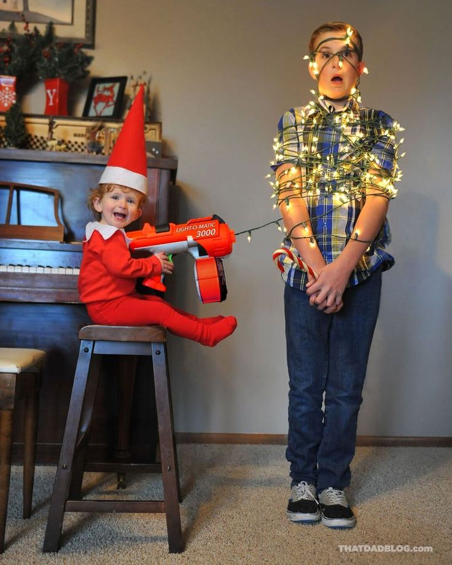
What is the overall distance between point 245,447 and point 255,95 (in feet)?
4.93

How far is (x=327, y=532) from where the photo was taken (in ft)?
5.32

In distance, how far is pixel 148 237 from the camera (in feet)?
5.55

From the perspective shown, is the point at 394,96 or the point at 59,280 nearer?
the point at 59,280

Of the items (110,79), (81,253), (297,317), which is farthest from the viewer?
(110,79)

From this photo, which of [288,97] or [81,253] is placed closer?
[81,253]

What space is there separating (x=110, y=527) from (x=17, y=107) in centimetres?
154

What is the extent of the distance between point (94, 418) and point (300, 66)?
1691mm

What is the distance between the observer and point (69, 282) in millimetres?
1946

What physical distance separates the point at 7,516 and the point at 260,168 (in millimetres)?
1676

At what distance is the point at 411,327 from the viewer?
270 centimetres

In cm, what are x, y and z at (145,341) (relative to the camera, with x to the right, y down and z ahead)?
(-20, 15, 151)

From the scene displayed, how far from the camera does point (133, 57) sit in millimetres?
2580

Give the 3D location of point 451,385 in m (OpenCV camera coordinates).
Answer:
(1.01, 0.46, 2.72)

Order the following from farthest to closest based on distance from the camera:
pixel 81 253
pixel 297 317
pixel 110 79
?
pixel 110 79 → pixel 81 253 → pixel 297 317

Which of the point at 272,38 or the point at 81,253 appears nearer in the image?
the point at 81,253

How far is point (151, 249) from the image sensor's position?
1.70 meters

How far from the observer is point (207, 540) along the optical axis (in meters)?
1.54

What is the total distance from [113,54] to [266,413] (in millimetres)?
1665

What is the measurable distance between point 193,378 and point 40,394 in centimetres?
69

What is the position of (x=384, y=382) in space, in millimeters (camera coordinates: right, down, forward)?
(702, 442, 2693)

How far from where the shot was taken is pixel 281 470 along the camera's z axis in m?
2.19

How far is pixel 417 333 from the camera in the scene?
270 centimetres
